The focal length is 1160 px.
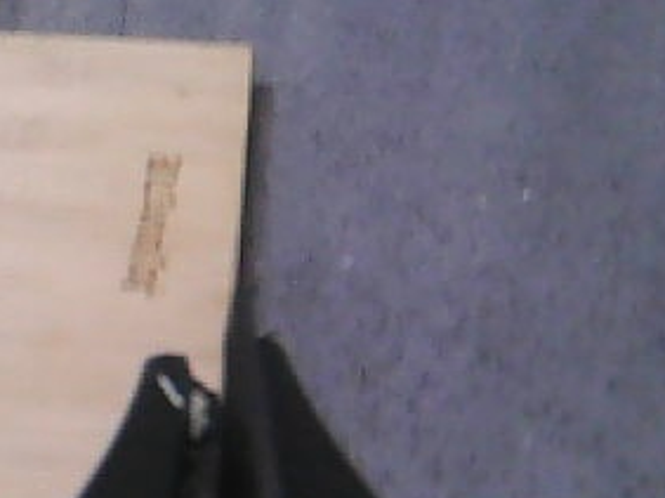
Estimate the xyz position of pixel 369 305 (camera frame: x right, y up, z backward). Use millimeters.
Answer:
(10, -15, -321)

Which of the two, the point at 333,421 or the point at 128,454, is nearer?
the point at 128,454

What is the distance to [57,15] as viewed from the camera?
1.528 ft

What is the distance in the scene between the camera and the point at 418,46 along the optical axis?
0.471 metres

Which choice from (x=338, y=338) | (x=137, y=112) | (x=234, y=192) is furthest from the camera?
(x=137, y=112)

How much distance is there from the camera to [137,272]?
0.962ft

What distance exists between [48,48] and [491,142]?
159 mm

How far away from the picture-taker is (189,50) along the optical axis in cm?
40.7

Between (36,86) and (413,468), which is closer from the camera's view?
(413,468)

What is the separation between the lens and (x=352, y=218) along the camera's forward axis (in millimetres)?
358

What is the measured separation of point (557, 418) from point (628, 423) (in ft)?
0.054

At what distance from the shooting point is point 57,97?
0.369 meters

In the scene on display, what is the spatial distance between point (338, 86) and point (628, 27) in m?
0.144

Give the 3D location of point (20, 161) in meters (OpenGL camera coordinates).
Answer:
(-0.092, 0.025, -0.335)

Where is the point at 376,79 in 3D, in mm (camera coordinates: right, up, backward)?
(17, 64, -440)

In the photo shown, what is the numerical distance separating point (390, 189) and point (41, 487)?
0.566 ft

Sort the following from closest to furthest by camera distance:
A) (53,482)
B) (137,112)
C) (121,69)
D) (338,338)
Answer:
(53,482) → (338,338) → (137,112) → (121,69)

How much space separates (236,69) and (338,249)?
0.089 m

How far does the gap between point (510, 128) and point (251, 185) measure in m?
0.103

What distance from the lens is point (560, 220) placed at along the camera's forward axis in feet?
1.210

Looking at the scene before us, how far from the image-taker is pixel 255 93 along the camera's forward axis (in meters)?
0.422

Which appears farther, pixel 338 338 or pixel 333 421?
pixel 338 338

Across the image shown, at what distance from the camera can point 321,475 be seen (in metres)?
0.090
